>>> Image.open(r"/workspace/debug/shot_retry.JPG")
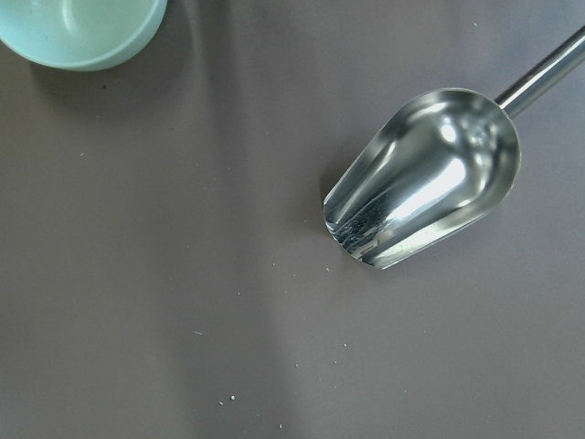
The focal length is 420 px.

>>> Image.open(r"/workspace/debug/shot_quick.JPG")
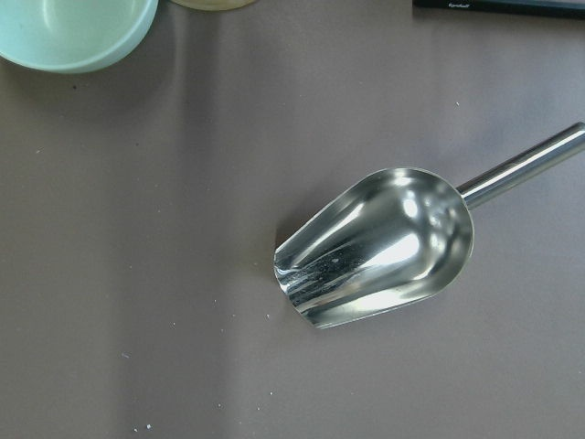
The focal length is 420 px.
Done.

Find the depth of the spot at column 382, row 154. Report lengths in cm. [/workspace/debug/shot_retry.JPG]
Maybe 30.9 cm.
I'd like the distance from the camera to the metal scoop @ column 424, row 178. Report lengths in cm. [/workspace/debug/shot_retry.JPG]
That's 30.9 cm.
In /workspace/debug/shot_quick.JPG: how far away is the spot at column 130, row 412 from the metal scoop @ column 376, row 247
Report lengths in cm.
I get 23.5 cm.
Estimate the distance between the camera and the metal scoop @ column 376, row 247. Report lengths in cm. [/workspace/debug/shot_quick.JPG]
It's 30.9 cm away.
